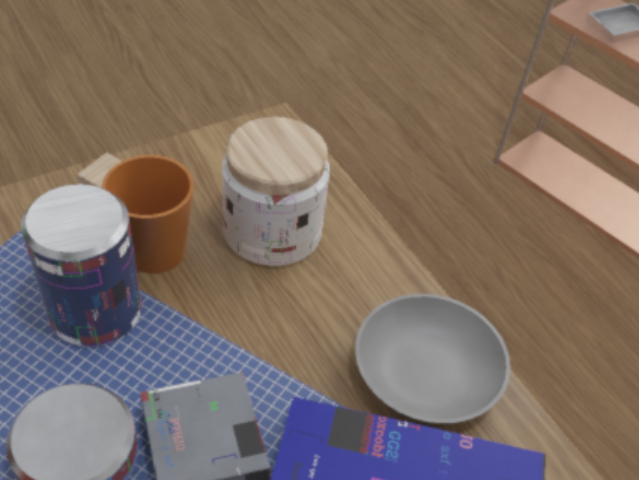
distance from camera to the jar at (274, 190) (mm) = 618
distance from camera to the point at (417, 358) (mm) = 627
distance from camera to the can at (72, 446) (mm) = 515
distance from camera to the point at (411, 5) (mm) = 2212
